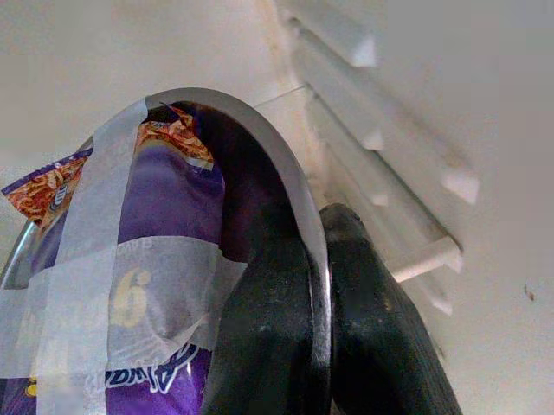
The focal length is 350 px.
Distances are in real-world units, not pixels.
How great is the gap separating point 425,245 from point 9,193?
0.678 feet

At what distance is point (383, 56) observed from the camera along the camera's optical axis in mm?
167

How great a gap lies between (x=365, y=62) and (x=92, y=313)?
0.172 meters

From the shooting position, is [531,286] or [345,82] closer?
[531,286]

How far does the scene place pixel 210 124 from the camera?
0.122m

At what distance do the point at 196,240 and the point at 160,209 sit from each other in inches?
0.54

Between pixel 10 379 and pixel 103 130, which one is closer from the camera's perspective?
pixel 10 379

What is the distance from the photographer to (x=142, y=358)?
83 mm

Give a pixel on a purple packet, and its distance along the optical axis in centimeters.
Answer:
(148, 286), 8.9 centimeters

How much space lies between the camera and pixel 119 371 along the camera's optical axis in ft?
0.275

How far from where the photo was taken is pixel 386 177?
234mm

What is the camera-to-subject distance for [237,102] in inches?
4.45

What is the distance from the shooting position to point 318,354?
0.204ft

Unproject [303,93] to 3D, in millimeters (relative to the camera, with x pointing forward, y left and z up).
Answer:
(335, -26, 106)

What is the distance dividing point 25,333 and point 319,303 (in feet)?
0.326

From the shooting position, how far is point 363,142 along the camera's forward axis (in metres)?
0.239

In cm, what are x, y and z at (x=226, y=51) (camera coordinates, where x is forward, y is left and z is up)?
(29.8, 4.3, 13.2)

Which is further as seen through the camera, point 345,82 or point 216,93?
point 345,82
